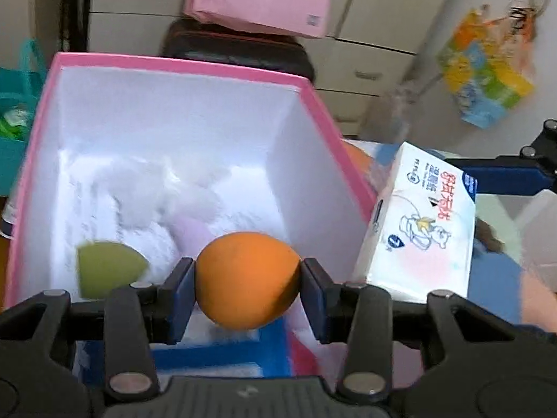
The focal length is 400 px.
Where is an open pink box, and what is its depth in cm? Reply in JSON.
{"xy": [182, 66], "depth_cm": 29.5}
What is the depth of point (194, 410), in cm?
5.3
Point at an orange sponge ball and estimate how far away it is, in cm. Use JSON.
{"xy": [249, 280], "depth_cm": 13.8}
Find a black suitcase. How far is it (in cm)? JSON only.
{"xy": [240, 50], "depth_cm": 85.7}
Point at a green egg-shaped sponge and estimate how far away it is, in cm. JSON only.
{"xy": [107, 266], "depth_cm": 23.2}
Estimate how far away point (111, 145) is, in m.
0.333
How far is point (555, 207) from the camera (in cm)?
82.2
